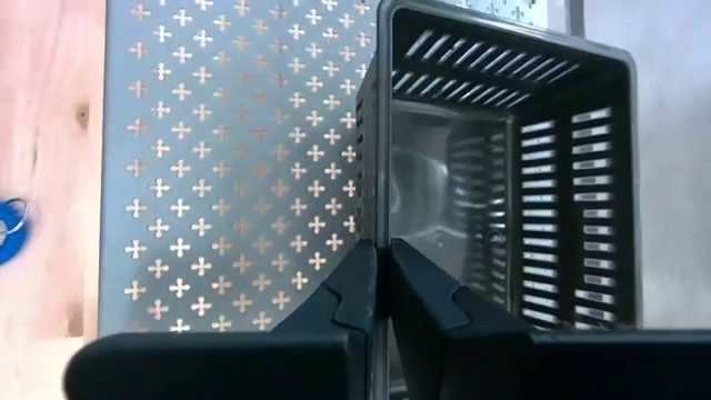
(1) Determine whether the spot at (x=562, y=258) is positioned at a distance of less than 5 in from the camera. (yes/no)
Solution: No
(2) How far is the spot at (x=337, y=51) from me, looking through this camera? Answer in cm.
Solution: 17.2 cm
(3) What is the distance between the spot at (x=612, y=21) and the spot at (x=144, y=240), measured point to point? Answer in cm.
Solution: 199.2 cm
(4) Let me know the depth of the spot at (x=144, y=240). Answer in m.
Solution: 0.146 m
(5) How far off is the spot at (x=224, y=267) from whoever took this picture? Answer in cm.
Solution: 15.2 cm
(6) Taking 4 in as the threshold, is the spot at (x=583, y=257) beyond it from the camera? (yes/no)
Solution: Yes
